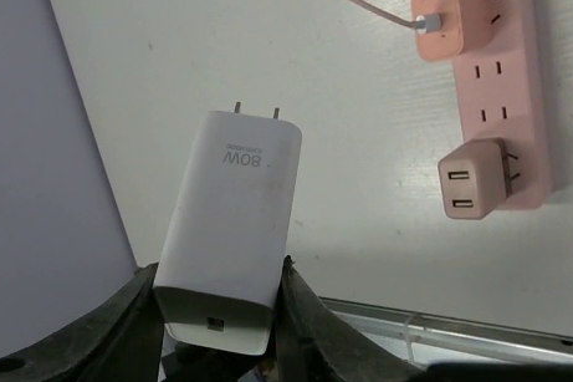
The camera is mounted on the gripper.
**Question:** Could you tell me whether the plug at (471, 171) would fit into a gap 65 mm wide?
Options: Yes | No
**Answer:** Yes

**Question:** how far away is the plug at (471, 171) from the camera in this shot
Options: 600 mm | 136 mm | 286 mm | 1261 mm
**Answer:** 286 mm

**Question:** What is the direct line distance between the plug at (471, 171) and the pink power strip at (499, 86)?
Options: 30 mm | 124 mm | 15 mm | 61 mm
**Answer:** 61 mm

